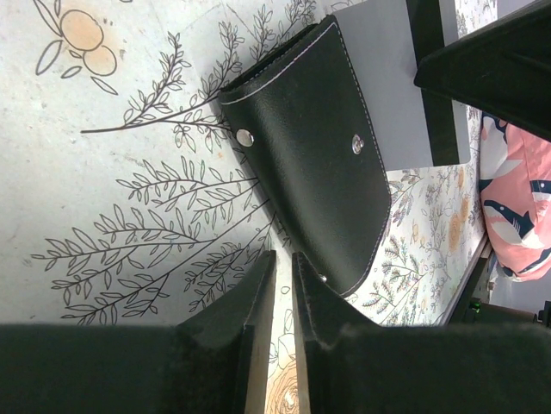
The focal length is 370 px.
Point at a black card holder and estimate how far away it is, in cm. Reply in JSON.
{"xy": [294, 107], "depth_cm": 13.3}
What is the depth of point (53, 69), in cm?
8.8
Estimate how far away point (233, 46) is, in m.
0.132
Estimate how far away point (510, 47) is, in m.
0.144
